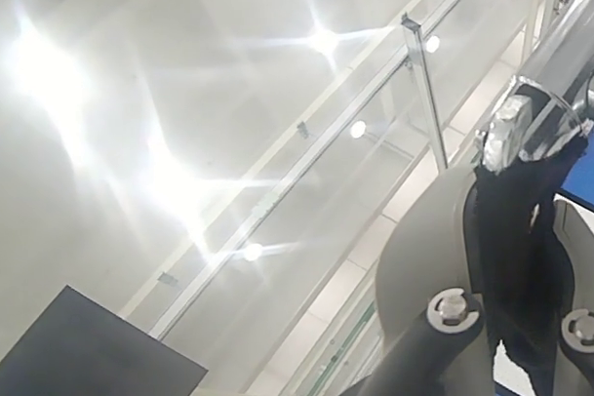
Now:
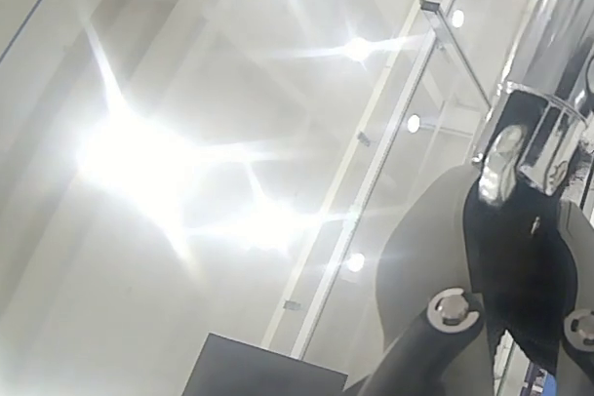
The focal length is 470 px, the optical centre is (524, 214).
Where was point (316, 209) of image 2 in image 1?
[228, 186]
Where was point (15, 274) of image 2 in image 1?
out of view
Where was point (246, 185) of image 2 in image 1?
[157, 140]
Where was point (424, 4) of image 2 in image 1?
[405, 21]
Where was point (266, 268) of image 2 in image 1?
[153, 232]
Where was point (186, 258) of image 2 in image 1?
[66, 197]
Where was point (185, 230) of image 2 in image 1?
[76, 167]
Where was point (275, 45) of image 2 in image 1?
[241, 9]
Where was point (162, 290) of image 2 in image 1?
[27, 223]
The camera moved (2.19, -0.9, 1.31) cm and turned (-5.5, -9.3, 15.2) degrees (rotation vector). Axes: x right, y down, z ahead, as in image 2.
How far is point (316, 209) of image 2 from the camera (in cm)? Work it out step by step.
Same point in image 1: (228, 186)
Lens distortion: too large to triangulate
Depth ≈ 425.5 cm
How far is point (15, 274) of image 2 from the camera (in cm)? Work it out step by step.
Same point in image 1: out of view, so can't triangulate
Depth ≈ 289.7 cm
